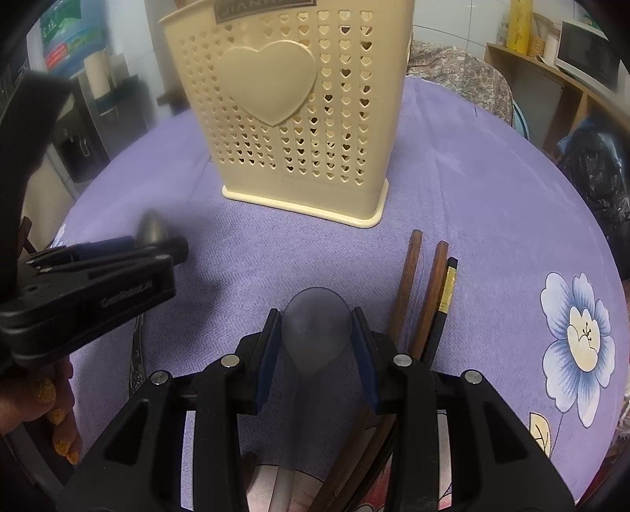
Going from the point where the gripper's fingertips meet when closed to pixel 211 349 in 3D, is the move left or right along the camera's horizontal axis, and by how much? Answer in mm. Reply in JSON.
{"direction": "left", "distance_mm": 60}

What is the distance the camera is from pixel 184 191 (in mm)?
201

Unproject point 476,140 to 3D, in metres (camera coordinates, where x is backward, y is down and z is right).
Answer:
(-0.239, -0.147, 0.208)

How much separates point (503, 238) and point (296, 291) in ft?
0.55

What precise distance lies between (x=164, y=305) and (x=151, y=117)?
3.200 feet

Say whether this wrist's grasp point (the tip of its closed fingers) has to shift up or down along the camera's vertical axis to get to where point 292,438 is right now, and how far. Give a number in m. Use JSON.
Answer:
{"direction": "down", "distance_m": 0.053}

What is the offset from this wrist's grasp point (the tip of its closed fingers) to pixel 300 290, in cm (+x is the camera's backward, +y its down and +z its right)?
(-1.1, -1.5, -1.0)

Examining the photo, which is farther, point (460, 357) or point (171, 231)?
point (171, 231)

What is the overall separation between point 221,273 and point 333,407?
10.5 cm

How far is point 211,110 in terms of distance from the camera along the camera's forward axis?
0.12 meters

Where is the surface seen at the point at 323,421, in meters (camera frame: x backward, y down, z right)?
(-0.097, 0.081, 0.004)

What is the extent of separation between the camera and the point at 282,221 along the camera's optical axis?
0.562ft

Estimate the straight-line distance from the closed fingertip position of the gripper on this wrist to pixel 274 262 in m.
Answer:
0.05

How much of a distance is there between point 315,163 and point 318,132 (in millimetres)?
23

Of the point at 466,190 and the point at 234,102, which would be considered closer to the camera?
the point at 234,102

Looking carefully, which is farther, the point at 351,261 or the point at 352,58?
the point at 351,261

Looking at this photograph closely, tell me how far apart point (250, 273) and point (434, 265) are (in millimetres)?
116

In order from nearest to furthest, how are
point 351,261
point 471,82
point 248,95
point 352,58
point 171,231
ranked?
point 352,58 < point 248,95 < point 351,261 < point 171,231 < point 471,82

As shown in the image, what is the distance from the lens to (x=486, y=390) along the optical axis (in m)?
0.05

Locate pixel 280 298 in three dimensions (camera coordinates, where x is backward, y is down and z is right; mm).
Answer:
(-137, 26, -20)

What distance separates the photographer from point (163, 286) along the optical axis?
3.54 inches

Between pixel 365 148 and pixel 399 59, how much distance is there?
0.171 ft

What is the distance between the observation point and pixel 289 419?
0.10 m

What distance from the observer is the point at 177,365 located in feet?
0.37

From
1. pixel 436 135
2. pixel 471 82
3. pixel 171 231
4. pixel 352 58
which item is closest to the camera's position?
pixel 352 58

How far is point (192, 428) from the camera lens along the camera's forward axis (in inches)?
3.60

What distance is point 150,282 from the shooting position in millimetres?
84
